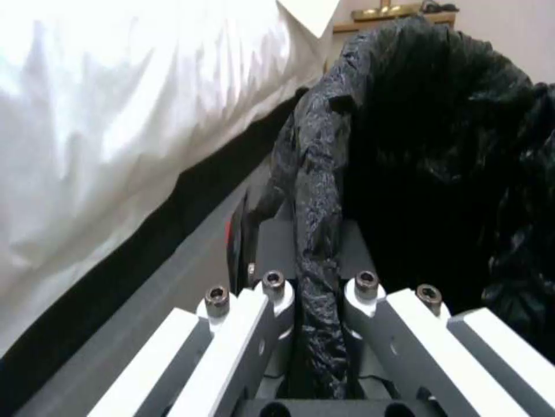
Give me the depth of the surface at x=315, y=285. Report lengths in metres. Answer: That's 0.095 m.
Tell me which of the surface at x=326, y=23 and the surface at x=205, y=208 is more distant from the lens. Answer: The surface at x=326, y=23 is the farther one.
Please identify which of the surface at x=38, y=120 and the surface at x=321, y=357 is nearest the camera. Answer: Pretty sure it's the surface at x=321, y=357.
Looking at this photo, what's the depth of the surface at x=187, y=218, in metres? Answer: I'd say 0.546 m.
